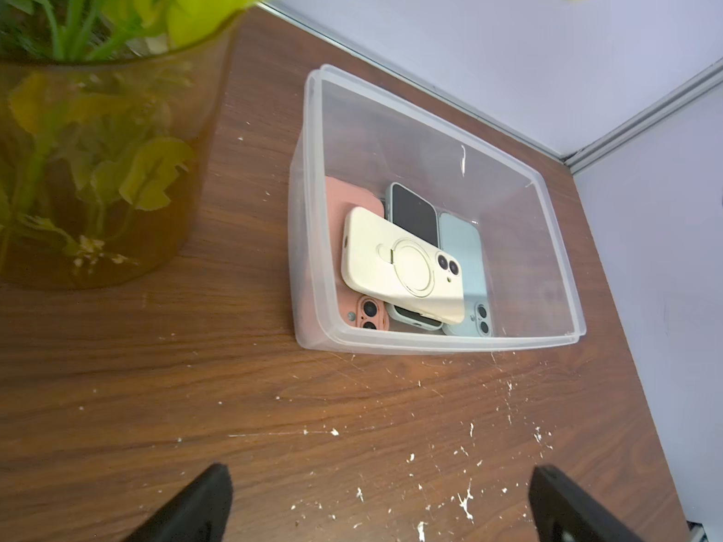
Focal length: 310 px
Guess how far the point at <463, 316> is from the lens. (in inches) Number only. 13.1
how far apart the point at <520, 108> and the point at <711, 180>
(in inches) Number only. 14.4
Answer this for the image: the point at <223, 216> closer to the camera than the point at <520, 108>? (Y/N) Y.
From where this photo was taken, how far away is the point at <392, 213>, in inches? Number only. 13.4
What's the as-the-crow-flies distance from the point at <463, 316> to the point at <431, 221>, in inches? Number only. 4.5
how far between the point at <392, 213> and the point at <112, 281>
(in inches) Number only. 9.6
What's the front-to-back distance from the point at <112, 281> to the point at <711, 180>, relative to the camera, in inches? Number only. 13.5
